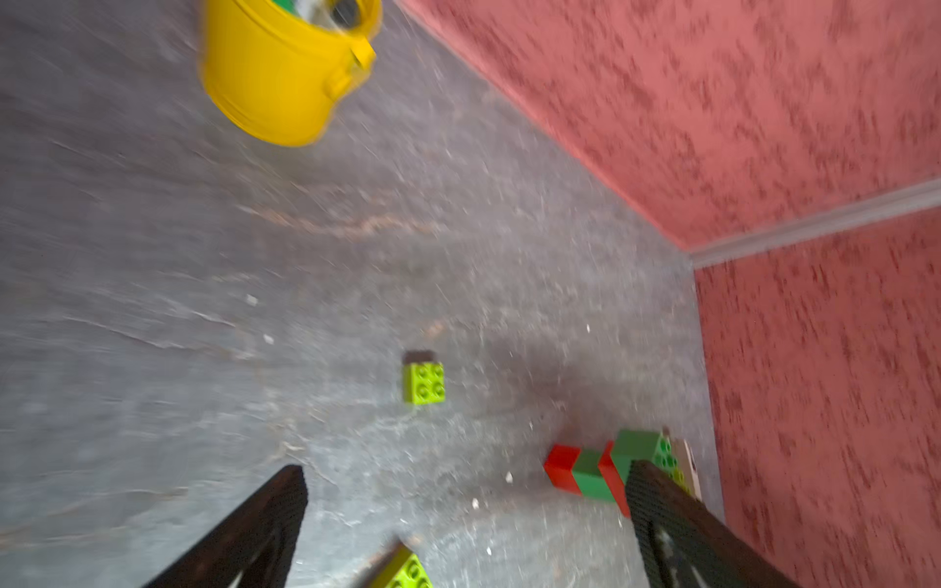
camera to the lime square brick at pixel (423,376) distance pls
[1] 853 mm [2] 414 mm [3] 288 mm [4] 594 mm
3
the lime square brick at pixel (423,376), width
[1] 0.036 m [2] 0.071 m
1
